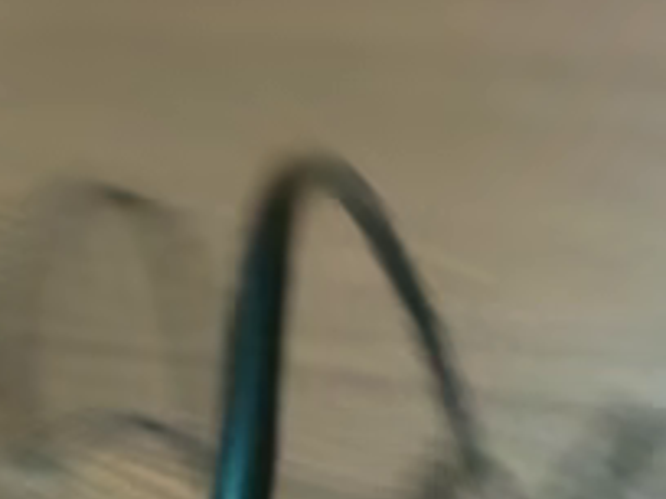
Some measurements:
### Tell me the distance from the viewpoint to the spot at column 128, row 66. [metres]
Looks like 0.532 metres.

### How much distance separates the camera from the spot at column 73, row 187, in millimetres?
Looks like 533 millimetres.

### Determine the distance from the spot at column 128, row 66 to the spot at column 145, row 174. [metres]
It's about 0.061 metres.

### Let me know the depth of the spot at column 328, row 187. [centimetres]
About 45.1 centimetres from the camera.

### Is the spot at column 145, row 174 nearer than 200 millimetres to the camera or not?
no

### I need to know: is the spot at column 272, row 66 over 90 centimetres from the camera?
no

